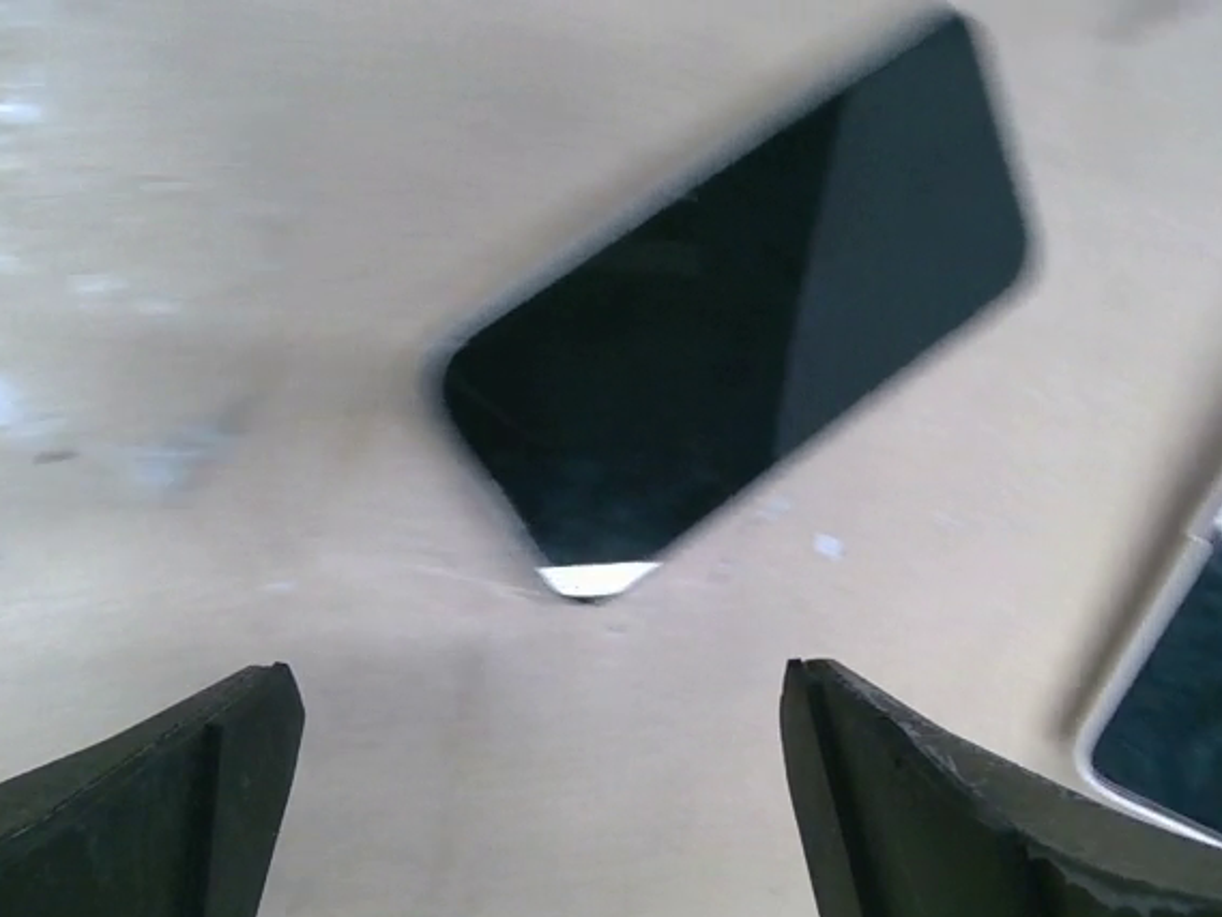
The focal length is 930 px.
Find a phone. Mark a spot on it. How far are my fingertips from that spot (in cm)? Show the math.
Where the fingertips would meet: at (543, 680), depth ~ 14.8 cm
Phone: at (675, 364), depth ~ 19.8 cm
Forward = object depth - fingertip depth = 19.8 - 14.8 = 5.0 cm
Right of the fingertips ~ 2.6 cm
Down from the fingertips ~ -5.9 cm
Distance = sqrt(forward**2 + right**2 + down**2) = sqrt(5.0**2 + 2.6**2 + (-5.9)**2) = 8.2 cm
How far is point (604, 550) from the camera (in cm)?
20.5
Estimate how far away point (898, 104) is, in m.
0.198
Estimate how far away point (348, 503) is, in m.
0.192
